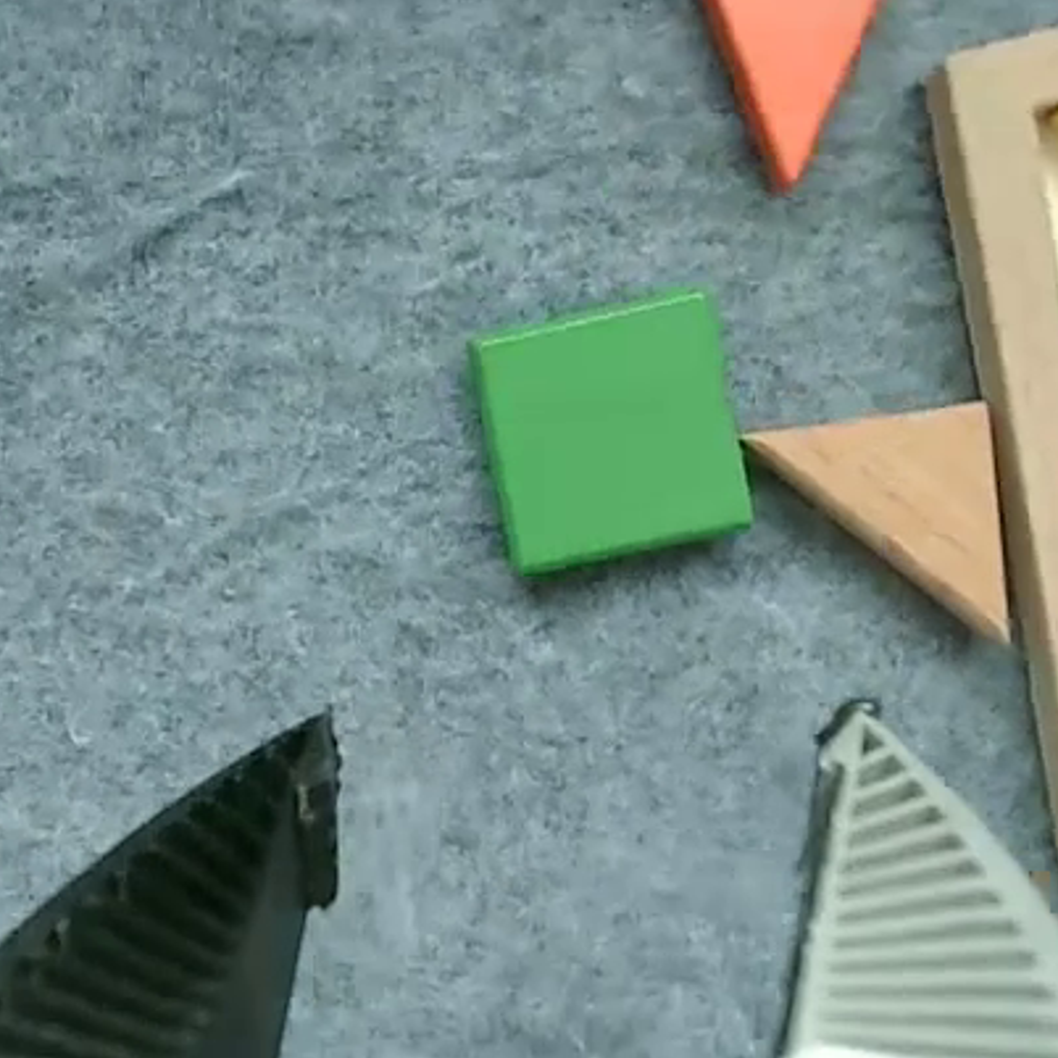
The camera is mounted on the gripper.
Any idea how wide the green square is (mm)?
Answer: 34 mm.
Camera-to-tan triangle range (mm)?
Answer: 169 mm.
